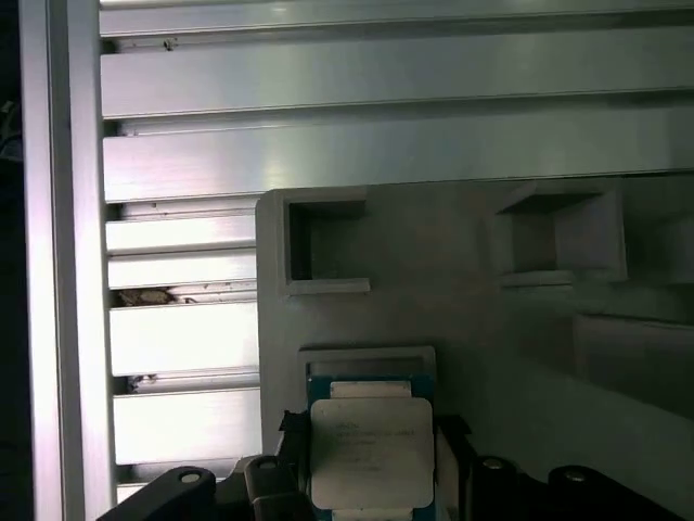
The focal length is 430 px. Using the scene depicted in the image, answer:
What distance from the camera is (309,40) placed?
0.667 feet

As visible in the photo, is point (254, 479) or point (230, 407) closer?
point (254, 479)

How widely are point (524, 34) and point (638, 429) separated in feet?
0.625

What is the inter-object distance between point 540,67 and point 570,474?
0.181 metres

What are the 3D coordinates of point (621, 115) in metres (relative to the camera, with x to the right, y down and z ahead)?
(0.131, -0.071, 0.202)

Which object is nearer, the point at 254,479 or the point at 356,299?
the point at 254,479

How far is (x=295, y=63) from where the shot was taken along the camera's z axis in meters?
0.201

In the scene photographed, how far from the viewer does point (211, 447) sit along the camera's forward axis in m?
0.193

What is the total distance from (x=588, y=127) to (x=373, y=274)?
0.124 m

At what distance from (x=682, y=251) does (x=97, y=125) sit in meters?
0.263

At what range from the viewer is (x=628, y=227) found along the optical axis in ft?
0.639

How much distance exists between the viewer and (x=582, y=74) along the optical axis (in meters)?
0.203

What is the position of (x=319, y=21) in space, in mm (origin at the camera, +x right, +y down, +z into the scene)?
(-13, -116, 203)

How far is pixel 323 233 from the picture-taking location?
0.631 feet

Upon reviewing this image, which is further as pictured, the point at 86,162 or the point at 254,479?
the point at 86,162

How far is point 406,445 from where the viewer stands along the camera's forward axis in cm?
14.2

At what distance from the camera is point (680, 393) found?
0.137 meters

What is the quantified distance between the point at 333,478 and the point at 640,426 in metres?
0.145

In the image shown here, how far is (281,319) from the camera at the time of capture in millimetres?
190

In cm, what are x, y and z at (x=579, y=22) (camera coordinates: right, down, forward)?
(11.3, -11.8, 20.5)

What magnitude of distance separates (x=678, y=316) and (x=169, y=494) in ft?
0.714
